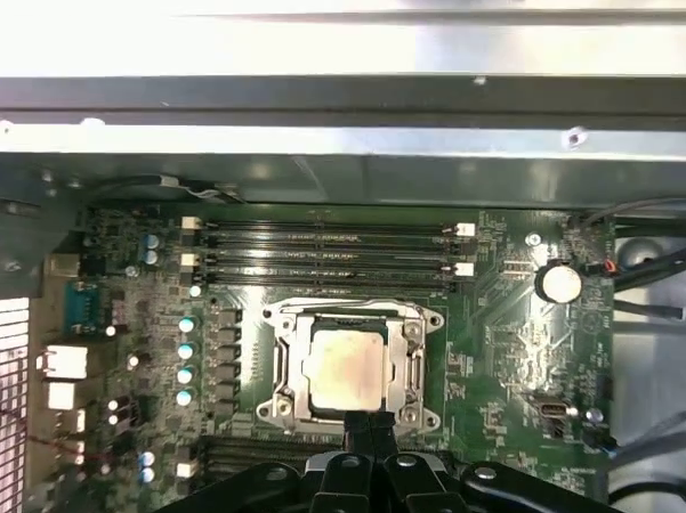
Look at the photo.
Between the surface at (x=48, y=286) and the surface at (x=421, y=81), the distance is 0.231 m.
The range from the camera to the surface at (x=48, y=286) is 0.241 m.
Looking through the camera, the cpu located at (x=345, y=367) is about 0.246 m away.
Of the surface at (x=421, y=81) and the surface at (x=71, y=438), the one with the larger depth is the surface at (x=71, y=438).
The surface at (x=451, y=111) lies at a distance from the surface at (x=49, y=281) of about 0.234 m.
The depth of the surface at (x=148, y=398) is 0.262 m.
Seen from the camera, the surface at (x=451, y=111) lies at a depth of 0.105 m.
